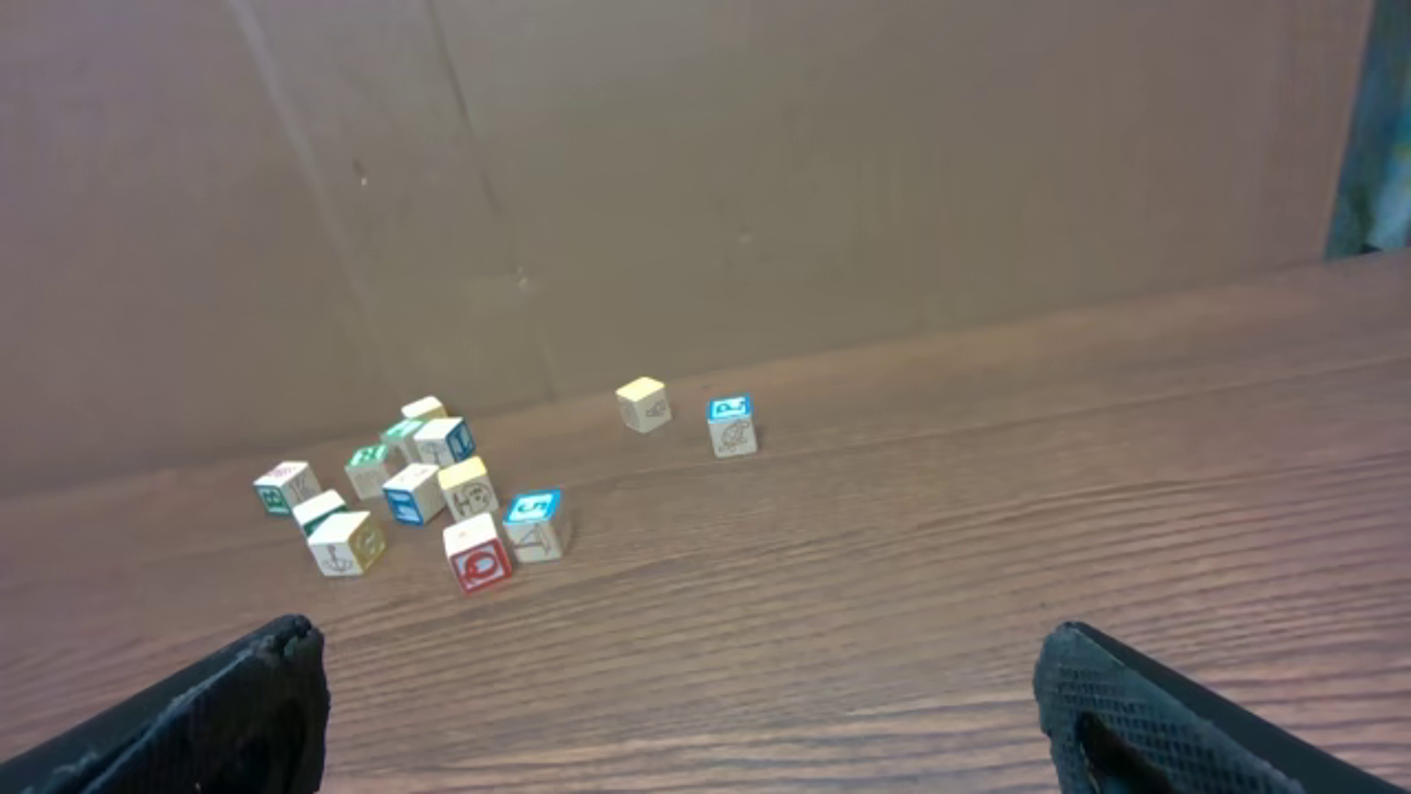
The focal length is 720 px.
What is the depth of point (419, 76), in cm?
53.3
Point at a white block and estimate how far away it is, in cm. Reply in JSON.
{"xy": [733, 409], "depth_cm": 48.3}
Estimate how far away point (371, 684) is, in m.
0.368
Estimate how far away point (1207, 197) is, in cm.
55.0
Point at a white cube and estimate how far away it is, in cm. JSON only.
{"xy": [345, 541], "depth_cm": 44.9}
